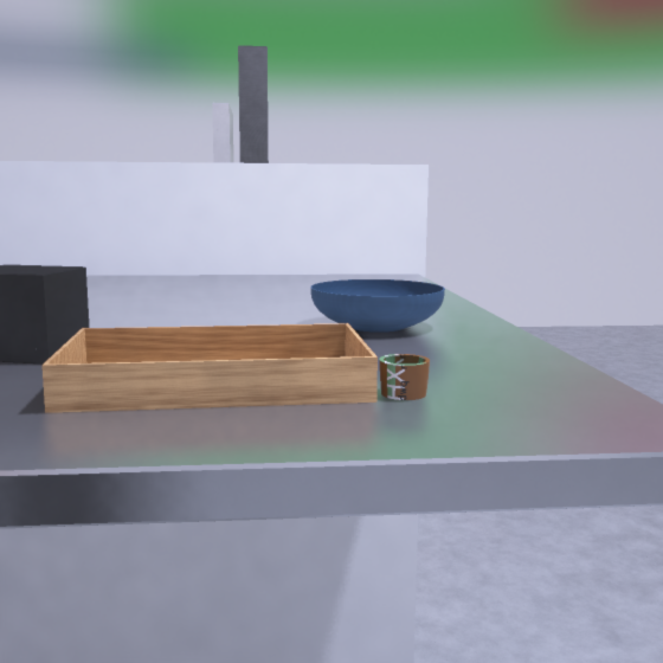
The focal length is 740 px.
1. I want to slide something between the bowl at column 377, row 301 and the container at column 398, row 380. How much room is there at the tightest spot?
~16 centimetres
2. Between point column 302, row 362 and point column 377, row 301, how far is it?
~22 centimetres
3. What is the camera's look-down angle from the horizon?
~11°
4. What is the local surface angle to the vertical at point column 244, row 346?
~0°
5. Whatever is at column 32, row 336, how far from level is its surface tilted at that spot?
~90°
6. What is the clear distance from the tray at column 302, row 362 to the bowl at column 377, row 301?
~8 centimetres
